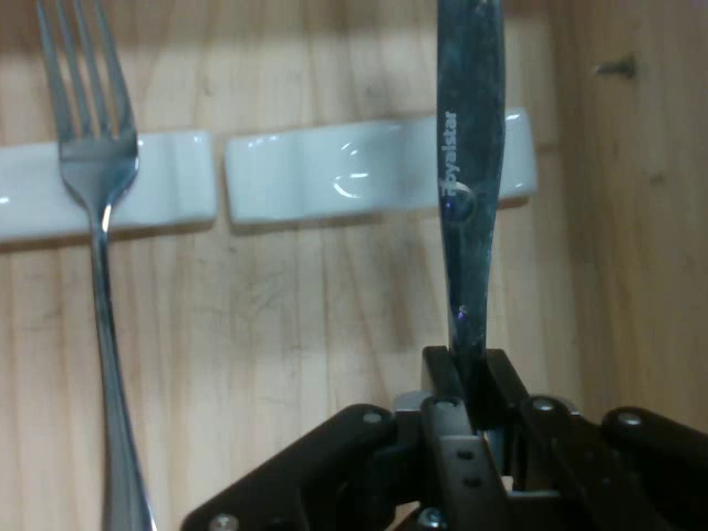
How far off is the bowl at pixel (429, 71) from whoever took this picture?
I can't spot any bowl.
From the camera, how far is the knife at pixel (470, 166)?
~16.2 centimeters
